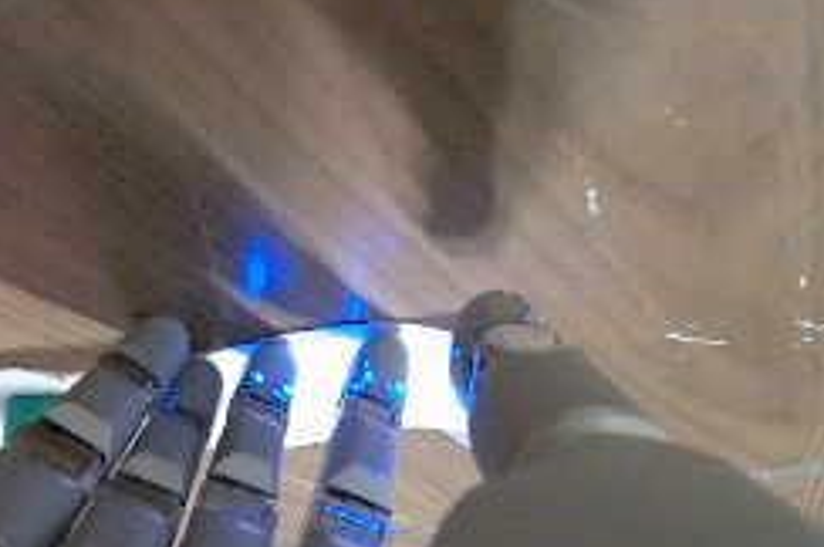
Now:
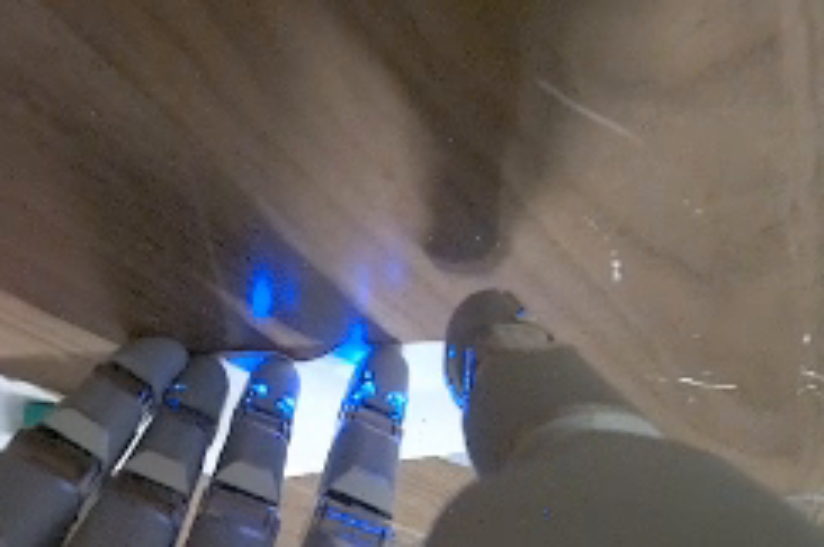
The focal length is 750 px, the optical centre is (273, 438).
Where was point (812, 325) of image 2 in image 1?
[808, 265]
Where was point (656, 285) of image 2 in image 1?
[639, 217]
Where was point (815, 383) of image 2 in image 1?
[812, 335]
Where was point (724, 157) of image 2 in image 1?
[708, 49]
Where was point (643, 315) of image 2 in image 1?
[626, 256]
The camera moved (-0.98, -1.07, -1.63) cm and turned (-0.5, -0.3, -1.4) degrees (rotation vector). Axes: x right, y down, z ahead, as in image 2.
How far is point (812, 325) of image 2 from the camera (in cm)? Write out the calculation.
Match in image 1: (808, 265)
Lens distortion: small, but non-square pixels can throw off triangulation
Depth by eye ~ 21.4 cm
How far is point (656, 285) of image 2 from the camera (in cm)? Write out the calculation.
Match in image 1: (639, 217)
Lens distortion: small, but non-square pixels can throw off triangulation
Depth by eye ~ 18.7 cm
